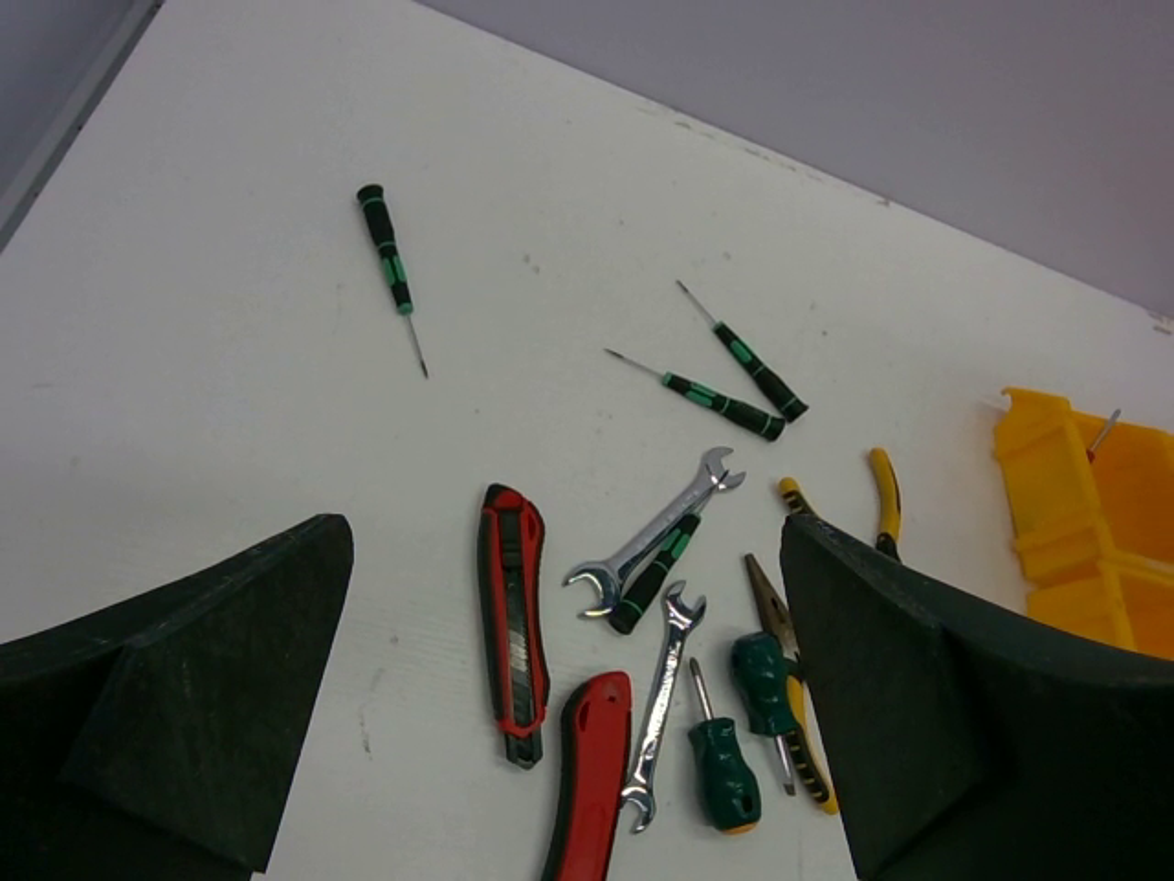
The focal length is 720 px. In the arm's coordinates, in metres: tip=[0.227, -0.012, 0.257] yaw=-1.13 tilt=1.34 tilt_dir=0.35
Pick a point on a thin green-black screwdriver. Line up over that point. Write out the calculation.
Thin green-black screwdriver: pixel (776, 390)
Where the gripper would land: (405, 688)
Gap right in the picture ≈ 0.257 m
Gap up in the picture ≈ 0.229 m
Picture right, in the arm's axes = (cos(yaw), sin(yaw)) = (cos(-1.13), sin(-1.13)) = (0.427, -0.904)
Picture up, in the arm's axes = (-sin(yaw), cos(yaw)) = (0.904, 0.427)
Move = gap right × picture right + gap up × picture up = 0.257 × (0.427, -0.904) + 0.229 × (0.904, 0.427) = (0.317, -0.135) m
Target = tip + move = (0.227, -0.012) + (0.317, -0.135) = (0.544, -0.147) m
Length of the move = √(0.317² + (-0.135)²) = 0.345 m
Already lined up (within 0.02 m)? 0.345 ≥ 0.02, so no
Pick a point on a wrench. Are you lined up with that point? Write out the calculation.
Wrench: pixel (683, 619)
Where the gripper would land: (405, 688)
Gap right in the picture ≈ 0.168 m
Gap up in the picture ≈ 0.048 m
Picture right, in the arm's axes = (cos(yaw), sin(yaw)) = (cos(-1.13), sin(-1.13)) = (0.427, -0.904)
Picture up, in the arm's axes = (-sin(yaw), cos(yaw)) = (0.904, 0.427)
Move = gap right × picture right + gap up × picture up = 0.168 × (0.427, -0.904) + 0.048 × (0.904, 0.427) = (0.115, -0.131) m
Target = tip + move = (0.227, -0.012) + (0.115, -0.131) = (0.342, -0.143) m
Length of the move = √(0.115² + (-0.131)²) = 0.174 m
Lined up (within 0.02 m)? 0.174 ≥ 0.02, so no
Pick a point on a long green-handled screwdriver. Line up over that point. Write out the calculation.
Long green-handled screwdriver: pixel (747, 417)
Where the gripper would land: (405, 688)
Gap right in the picture ≈ 0.228 m
Gap up in the picture ≈ 0.200 m
Picture right, in the arm's axes = (cos(yaw), sin(yaw)) = (cos(-1.13), sin(-1.13)) = (0.427, -0.904)
Picture up, in the arm's axes = (-sin(yaw), cos(yaw)) = (0.904, 0.427)
Move = gap right × picture right + gap up × picture up = 0.228 × (0.427, -0.904) + 0.200 × (0.904, 0.427) = (0.278, -0.121) m
Target = tip + move = (0.227, -0.012) + (0.278, -0.121) = (0.505, -0.133) m
Length of the move = √(0.278² + (-0.121)²) = 0.303 m
Already lined up (within 0.02 m)? 0.303 ≥ 0.02, so no
